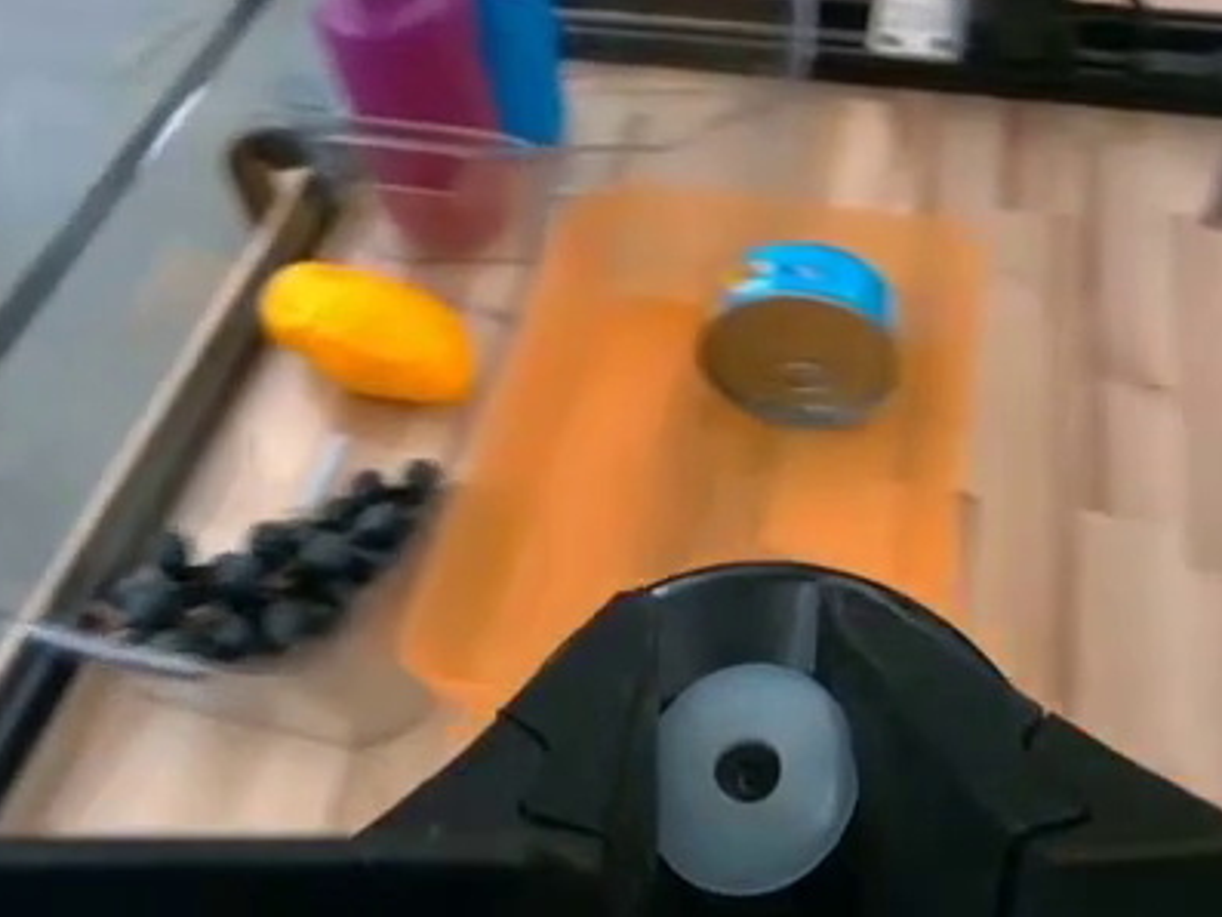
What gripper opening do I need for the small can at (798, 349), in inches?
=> Around 3.1 in across.
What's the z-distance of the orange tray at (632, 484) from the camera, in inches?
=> Looks like 17.9 in.
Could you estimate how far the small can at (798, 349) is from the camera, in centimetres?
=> It's about 42.7 cm away.
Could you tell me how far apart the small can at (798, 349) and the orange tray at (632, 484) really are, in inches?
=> Somewhere around 3.8 in.
